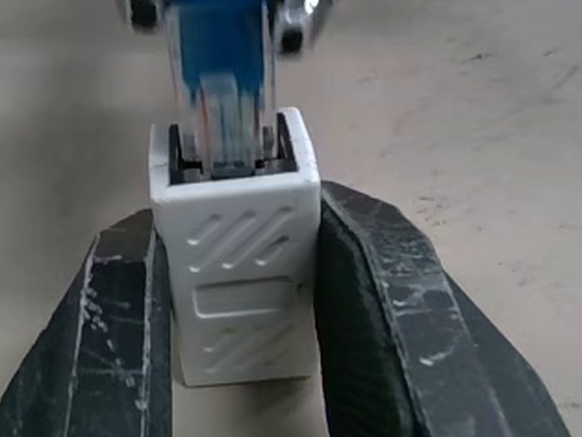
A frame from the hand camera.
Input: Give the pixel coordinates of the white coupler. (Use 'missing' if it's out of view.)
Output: [236, 256]
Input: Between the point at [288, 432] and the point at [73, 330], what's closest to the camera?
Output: the point at [73, 330]
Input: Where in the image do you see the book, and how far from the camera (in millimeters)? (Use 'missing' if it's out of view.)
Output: missing
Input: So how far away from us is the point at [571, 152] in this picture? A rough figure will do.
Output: approximately 130 millimeters
